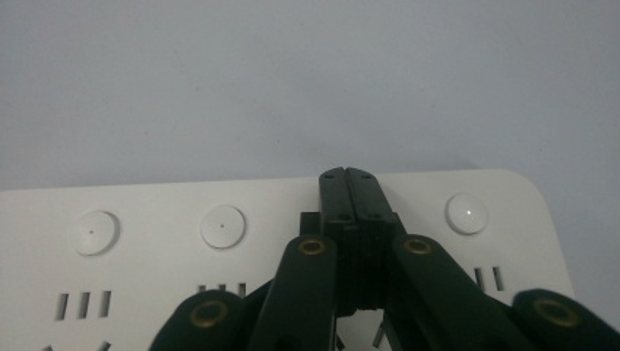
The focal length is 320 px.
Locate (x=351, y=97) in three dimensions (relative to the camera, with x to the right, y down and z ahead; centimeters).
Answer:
(2.1, -3.9, 16.1)

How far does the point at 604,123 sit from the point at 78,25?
279mm

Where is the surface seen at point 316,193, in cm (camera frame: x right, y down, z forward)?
(0.2, 0.6, 10.9)

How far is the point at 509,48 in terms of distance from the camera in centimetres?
17.5

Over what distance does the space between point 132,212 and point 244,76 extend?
0.087 m

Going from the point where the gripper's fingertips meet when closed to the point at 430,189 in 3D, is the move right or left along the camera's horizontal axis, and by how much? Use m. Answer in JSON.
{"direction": "right", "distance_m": 0.034}

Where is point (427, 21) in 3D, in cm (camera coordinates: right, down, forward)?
(6.7, -8.7, 17.8)

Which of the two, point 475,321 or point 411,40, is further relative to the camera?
point 411,40

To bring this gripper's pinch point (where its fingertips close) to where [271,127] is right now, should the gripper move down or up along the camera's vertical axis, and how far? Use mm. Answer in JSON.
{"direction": "up", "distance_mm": 29}

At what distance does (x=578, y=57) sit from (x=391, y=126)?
4.63 inches

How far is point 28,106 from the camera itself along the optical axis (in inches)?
5.95

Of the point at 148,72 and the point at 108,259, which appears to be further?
the point at 148,72

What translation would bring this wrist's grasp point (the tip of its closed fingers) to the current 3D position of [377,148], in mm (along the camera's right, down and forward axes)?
(24, -19, 40)

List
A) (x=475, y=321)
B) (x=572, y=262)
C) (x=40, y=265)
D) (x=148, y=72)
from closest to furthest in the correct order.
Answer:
(x=475, y=321)
(x=40, y=265)
(x=572, y=262)
(x=148, y=72)

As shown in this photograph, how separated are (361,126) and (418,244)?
0.094m

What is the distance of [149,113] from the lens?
0.501 ft

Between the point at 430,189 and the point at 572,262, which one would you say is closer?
the point at 430,189

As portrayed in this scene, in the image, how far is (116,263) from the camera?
0.102m

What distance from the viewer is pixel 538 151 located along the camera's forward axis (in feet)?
0.511

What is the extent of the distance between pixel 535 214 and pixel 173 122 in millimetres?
156

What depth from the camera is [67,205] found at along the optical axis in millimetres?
107

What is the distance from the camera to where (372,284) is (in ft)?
0.242

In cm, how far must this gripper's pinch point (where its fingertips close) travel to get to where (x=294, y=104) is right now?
6.4

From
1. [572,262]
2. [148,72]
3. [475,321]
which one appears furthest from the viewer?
[148,72]

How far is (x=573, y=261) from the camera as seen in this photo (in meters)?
0.139

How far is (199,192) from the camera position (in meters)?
0.110
